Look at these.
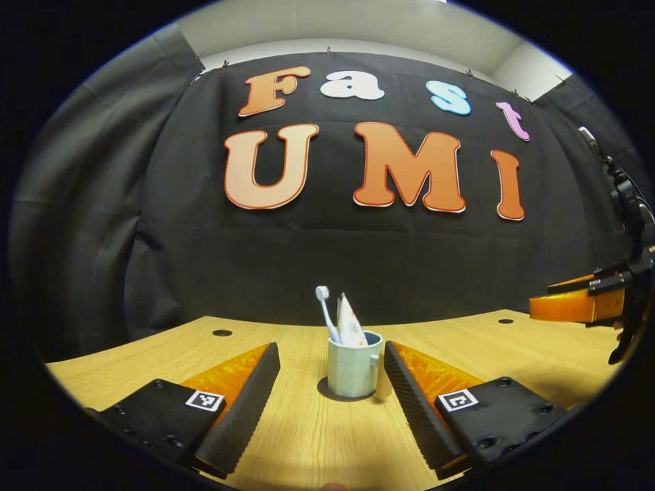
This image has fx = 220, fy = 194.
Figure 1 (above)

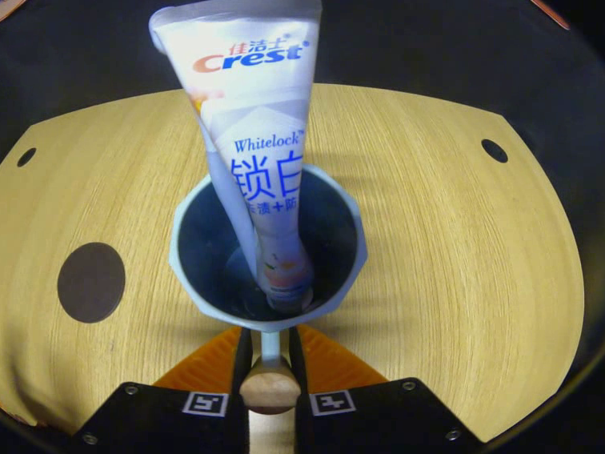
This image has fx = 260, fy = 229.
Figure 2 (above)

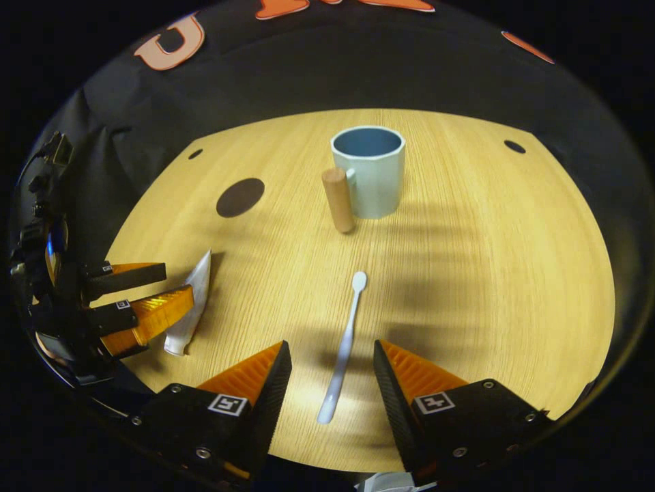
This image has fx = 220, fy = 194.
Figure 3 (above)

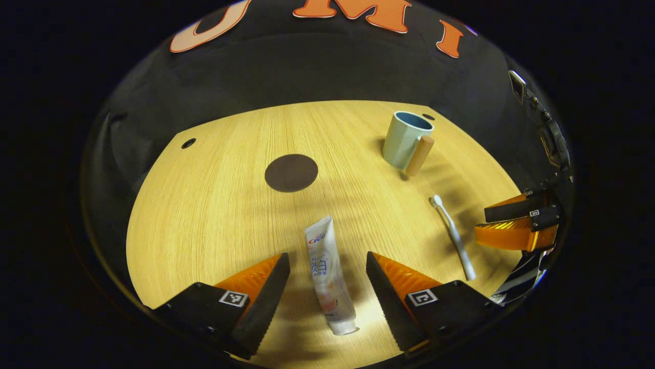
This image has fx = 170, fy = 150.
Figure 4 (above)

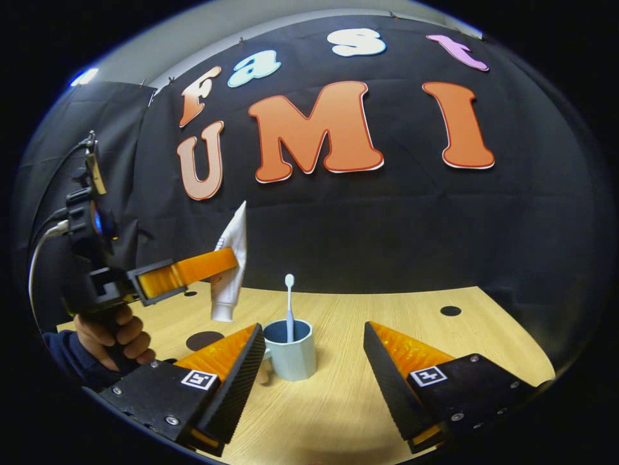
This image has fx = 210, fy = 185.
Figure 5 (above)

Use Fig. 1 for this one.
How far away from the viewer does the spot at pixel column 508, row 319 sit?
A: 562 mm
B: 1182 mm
A
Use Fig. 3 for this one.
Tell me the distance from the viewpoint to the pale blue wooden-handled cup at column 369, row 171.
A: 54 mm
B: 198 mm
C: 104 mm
B
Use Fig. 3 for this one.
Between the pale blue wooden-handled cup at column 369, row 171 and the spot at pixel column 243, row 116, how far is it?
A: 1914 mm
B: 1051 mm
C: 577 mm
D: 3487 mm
C
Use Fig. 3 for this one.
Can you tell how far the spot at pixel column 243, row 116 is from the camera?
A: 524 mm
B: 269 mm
A
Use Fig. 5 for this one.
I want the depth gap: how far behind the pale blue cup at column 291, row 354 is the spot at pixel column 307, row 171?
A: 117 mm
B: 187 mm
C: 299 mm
C
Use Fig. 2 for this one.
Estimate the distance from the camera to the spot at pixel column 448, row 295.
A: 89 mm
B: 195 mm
B
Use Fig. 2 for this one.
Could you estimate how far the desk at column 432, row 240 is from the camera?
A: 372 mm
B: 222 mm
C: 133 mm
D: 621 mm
B
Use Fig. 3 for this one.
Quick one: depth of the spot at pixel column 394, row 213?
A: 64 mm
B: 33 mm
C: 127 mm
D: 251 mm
D
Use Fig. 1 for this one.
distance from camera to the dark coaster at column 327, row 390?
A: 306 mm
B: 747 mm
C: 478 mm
A
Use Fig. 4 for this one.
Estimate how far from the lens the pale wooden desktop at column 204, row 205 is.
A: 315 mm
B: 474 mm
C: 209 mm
C
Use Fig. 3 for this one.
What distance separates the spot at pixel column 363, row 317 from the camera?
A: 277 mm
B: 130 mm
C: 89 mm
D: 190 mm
D
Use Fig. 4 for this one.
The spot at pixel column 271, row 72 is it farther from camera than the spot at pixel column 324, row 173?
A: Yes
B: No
A
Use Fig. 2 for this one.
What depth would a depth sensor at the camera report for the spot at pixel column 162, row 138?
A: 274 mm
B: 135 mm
A
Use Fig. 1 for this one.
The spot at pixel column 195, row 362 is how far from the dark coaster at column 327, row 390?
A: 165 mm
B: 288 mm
B
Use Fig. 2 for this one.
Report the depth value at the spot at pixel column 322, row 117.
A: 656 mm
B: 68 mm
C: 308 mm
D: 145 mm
C
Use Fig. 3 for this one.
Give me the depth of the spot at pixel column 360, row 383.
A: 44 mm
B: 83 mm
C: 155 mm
C
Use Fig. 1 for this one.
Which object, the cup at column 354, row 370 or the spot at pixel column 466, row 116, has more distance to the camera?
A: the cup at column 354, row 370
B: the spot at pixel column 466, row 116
B
